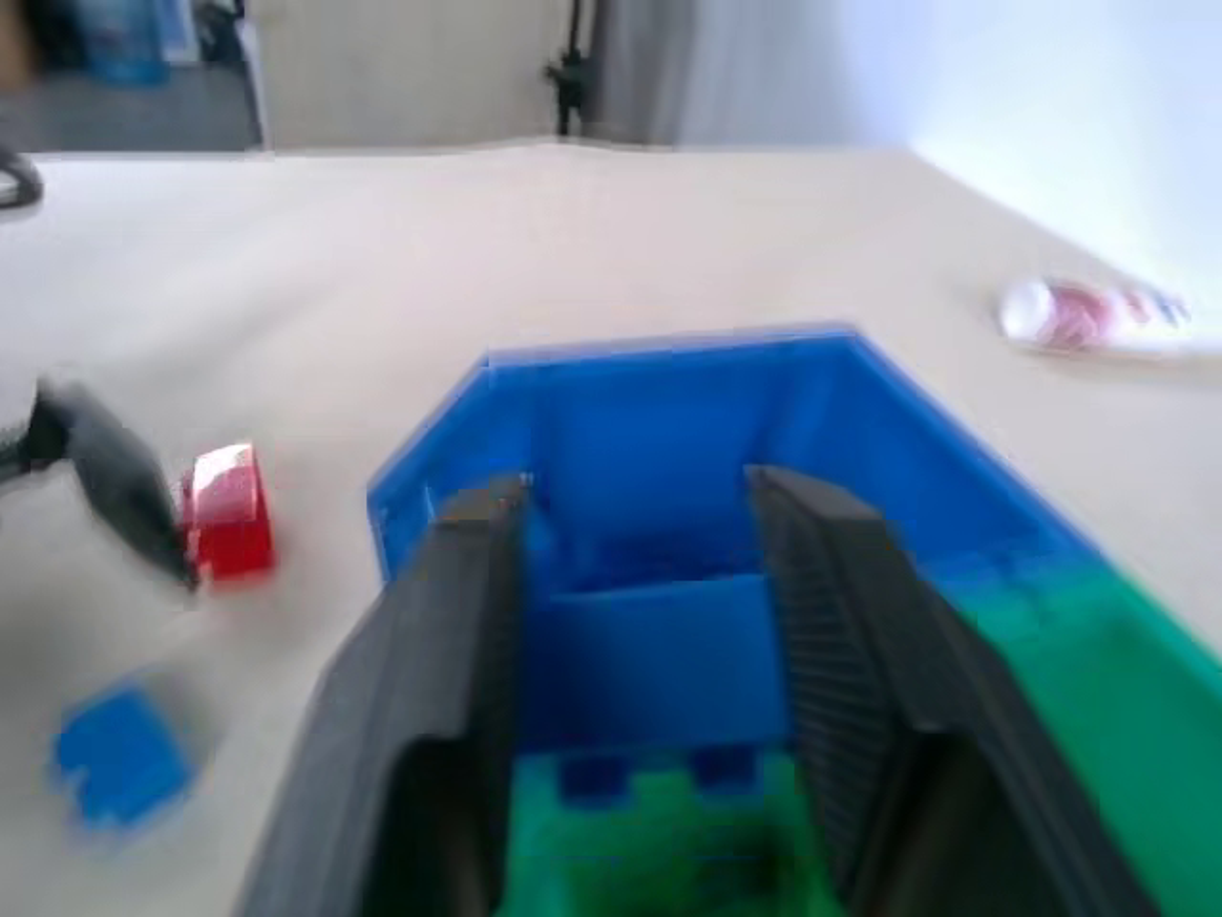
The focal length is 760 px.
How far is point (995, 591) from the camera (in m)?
0.184
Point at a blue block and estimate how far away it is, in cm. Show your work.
Location: (121, 759)
Opposite edges: (87, 703), (148, 814)
Apparent span = √((148 - 87)² + (814 - 703)²) = 127 px
Real span ≈ 3.4 cm
Depth = focal length × real span / apparent span = 760 × 3.4 / 127 = 20.3 cm
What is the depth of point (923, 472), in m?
0.243
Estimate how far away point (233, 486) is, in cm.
24.9
